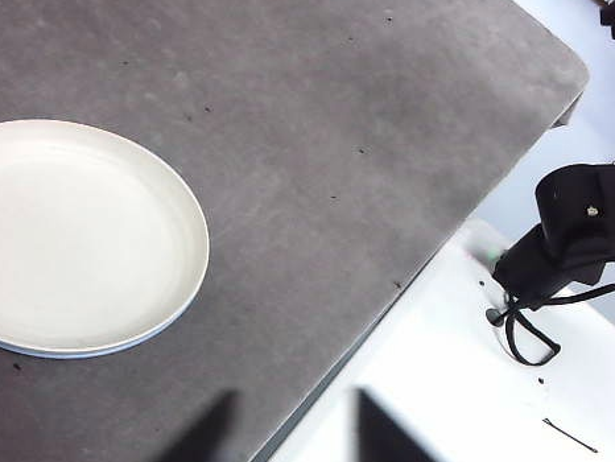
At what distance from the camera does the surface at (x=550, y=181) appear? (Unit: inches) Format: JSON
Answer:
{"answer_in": 20.6}
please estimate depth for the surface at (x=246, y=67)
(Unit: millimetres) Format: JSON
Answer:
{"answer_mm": 652}
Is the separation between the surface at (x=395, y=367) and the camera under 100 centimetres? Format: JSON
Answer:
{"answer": true}
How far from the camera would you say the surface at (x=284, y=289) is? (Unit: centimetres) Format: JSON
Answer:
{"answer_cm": 50.7}
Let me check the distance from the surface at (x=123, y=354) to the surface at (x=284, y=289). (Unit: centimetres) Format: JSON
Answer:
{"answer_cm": 14.5}
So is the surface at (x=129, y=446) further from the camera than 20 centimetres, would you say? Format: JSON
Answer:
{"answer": true}
